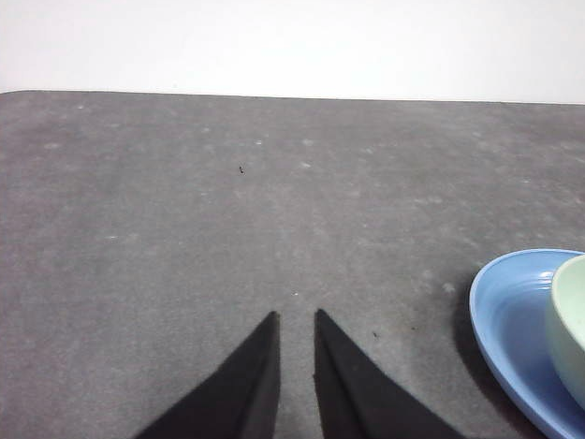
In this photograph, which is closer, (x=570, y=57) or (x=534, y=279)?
(x=534, y=279)

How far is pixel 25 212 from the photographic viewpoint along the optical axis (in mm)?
374

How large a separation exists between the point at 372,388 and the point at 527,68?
86.4 cm

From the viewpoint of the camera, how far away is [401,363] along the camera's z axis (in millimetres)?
263

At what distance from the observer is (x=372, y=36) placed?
0.70m

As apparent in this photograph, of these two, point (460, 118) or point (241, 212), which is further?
point (460, 118)

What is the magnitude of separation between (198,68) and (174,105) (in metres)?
0.08

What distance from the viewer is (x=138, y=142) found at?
521mm

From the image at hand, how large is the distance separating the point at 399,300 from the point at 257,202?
17.4 centimetres

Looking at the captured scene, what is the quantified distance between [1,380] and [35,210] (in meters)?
0.19

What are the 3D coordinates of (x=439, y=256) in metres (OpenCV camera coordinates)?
(0.127, 0.032, 0.365)

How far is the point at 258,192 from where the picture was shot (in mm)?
437

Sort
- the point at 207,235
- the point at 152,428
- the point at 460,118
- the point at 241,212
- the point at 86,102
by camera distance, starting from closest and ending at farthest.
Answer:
1. the point at 152,428
2. the point at 207,235
3. the point at 241,212
4. the point at 86,102
5. the point at 460,118

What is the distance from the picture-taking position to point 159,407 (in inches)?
8.96

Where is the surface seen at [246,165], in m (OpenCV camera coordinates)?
(-0.053, -0.063, 0.490)

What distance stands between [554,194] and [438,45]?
14.17 inches

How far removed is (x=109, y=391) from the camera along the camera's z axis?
0.23 m

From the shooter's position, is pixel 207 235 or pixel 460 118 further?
pixel 460 118

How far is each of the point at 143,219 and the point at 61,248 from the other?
0.07 metres

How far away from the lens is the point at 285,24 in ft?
2.19

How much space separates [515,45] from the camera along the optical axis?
745mm

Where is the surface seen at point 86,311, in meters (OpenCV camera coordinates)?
(-0.135, 0.060, 0.283)

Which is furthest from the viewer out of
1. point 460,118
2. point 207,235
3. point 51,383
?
point 460,118
